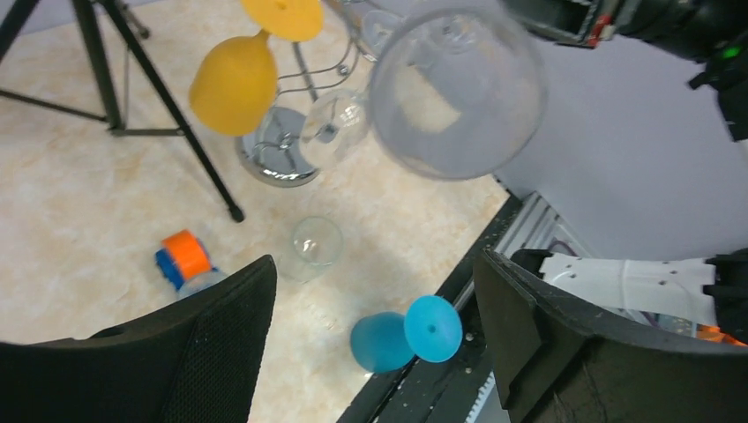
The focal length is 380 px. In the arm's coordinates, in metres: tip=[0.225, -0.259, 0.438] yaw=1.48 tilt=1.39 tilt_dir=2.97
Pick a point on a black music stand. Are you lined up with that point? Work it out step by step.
Black music stand: at (120, 22)
Going straight down, the gripper lands at: (253, 372)
Gap right in the picture ≈ -0.192 m
Gap up in the picture ≈ 0.272 m
Picture right, in the arm's axes = (cos(yaw), sin(yaw)) = (cos(1.48), sin(1.48)) = (0.091, 0.996)
Picture up, in the arm's axes = (-sin(yaw), cos(yaw)) = (-0.996, 0.091)
Move = gap right × picture right + gap up × picture up = -0.192 × (0.091, 0.996) + 0.272 × (-0.996, 0.091) = (-0.288, -0.166) m
Goal = tip + move = (0.225, -0.259) + (-0.288, -0.166) = (-0.063, -0.425) m
Length of the move = √((-0.288)² + (-0.166)²) = 0.332 m
Lined up (within 0.02 m)? 0.332 ≥ 0.02, so no
